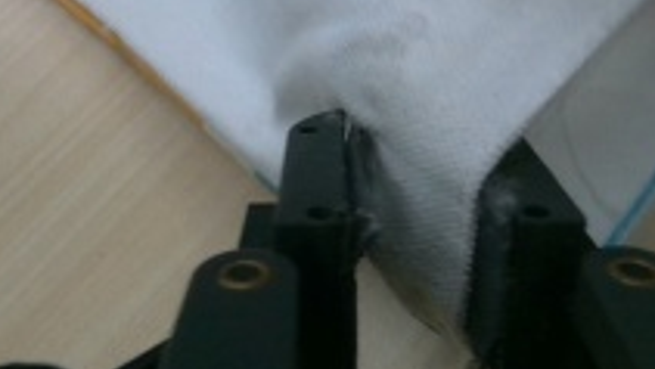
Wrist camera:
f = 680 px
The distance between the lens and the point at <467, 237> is 0.090m.
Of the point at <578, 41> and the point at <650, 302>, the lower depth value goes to the point at <650, 302>.
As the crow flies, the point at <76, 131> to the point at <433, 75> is 0.136m.
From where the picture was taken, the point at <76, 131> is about 0.198m away.
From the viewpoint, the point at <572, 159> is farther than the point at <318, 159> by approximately 0.037m.
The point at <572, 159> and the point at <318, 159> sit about 0.061m from each other.
